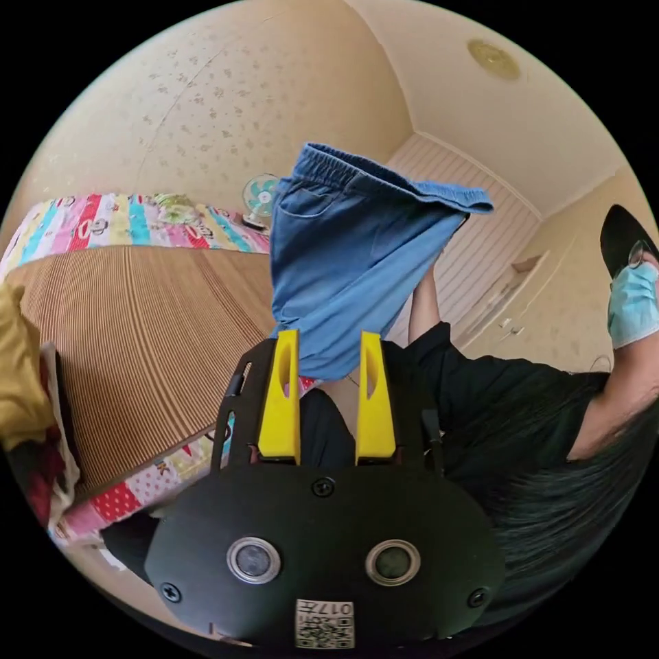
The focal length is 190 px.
Operator: How far into the scene is pixel (187, 395), counting from the camera, in inches? Leave out the unit.
Robot: 15.3
Operator: What's the straight distance from pixel (222, 359) over to pixel (160, 307), in inches? Leave out the unit.
Robot: 11.2
Operator: In this picture, how far from the camera is pixel (447, 287), in inches? Leave out the unit.
Robot: 79.7
Operator: Which is the closer of the two, pixel (160, 307) or pixel (199, 301)?
Robot: pixel (160, 307)
Operator: Find the distance between pixel (222, 359) and the camera. [inches] Leave out the unit.
Robot: 20.7
Operator: Give the depth of pixel (261, 314) relative to the camera. [inches] Leave out the unit.
Robot: 30.1
Operator: Distance between pixel (169, 261) and pixel (199, 301) please
[inches] Leave out the unit.
Robot: 11.4
